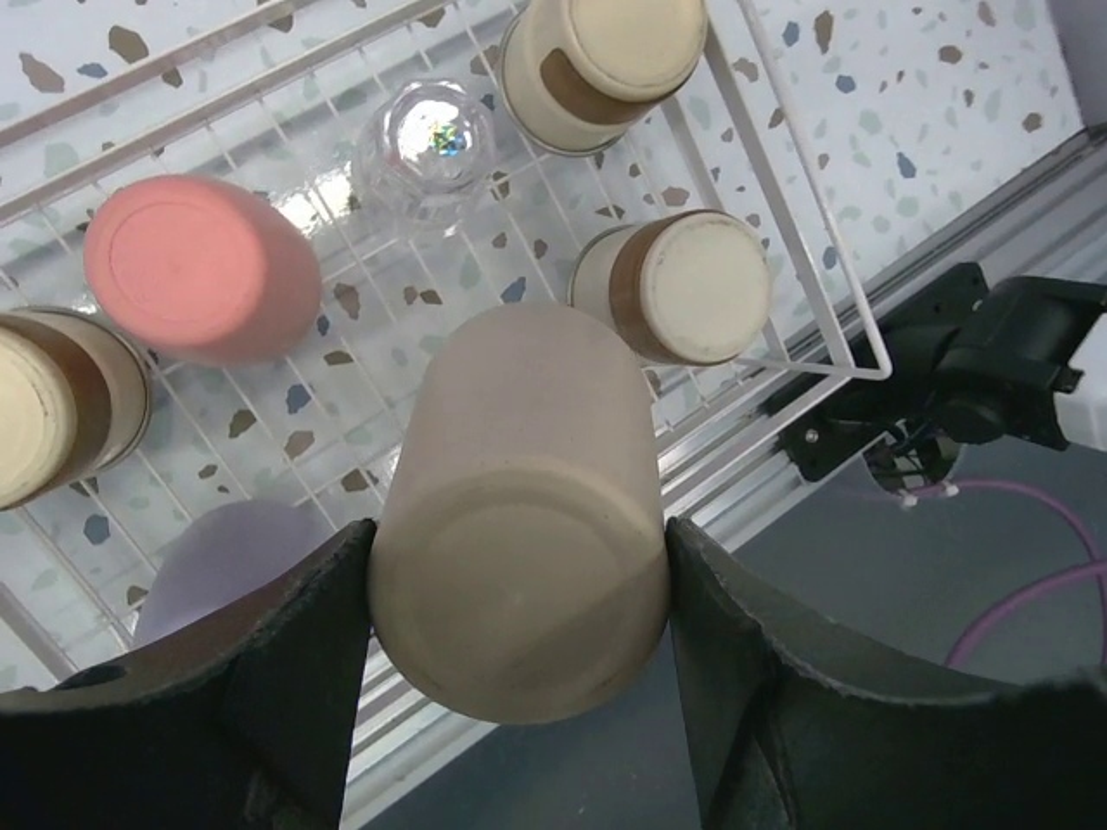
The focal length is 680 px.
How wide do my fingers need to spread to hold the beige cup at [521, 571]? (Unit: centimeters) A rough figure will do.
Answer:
approximately 6 centimeters
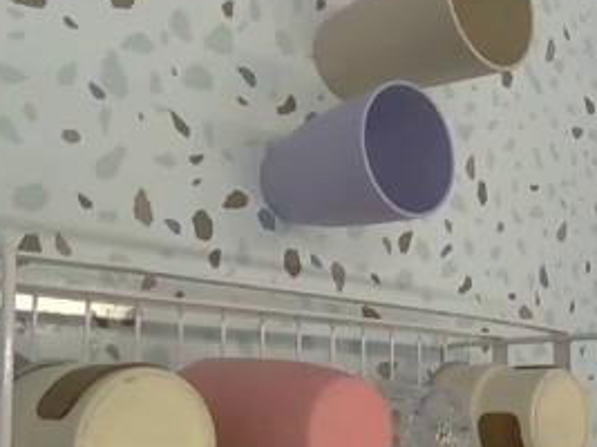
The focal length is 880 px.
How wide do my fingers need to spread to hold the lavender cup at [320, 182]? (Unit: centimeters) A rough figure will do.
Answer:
approximately 7 centimeters
